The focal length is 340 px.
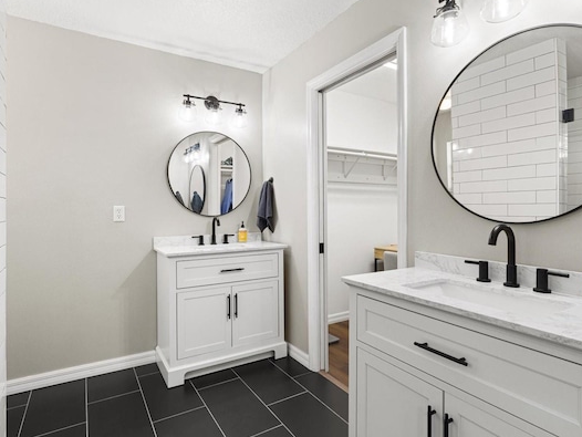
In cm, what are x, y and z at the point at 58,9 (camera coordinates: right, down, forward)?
(-153, -137, 223)

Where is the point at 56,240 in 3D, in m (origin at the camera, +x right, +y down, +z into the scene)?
(-1.66, 0.16, 2.42)

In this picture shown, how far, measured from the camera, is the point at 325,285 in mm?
2602

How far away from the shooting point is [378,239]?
4.01 metres

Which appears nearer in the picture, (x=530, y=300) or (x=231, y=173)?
(x=530, y=300)

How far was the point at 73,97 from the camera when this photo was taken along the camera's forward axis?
2.45m

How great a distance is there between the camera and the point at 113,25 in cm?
243

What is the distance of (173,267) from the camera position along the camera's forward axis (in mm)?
2346

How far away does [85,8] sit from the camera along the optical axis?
222 cm

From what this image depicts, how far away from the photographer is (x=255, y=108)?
319 cm

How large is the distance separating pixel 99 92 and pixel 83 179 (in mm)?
664

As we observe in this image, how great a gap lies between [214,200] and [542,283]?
2385 millimetres

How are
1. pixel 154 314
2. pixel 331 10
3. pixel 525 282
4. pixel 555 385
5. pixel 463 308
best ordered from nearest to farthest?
pixel 555 385 → pixel 463 308 → pixel 525 282 → pixel 331 10 → pixel 154 314

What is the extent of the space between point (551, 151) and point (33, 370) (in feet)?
10.6

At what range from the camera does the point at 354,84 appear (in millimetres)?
3478

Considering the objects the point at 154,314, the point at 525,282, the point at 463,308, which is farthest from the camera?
the point at 154,314

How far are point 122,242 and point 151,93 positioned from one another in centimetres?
121

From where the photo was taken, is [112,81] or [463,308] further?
[112,81]

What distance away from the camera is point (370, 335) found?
1392 mm

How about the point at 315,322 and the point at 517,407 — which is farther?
the point at 315,322

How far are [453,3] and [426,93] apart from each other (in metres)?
0.40

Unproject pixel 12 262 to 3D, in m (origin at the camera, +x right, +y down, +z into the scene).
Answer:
(-1.86, 0.30, 2.29)

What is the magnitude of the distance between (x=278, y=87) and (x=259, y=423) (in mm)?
2555
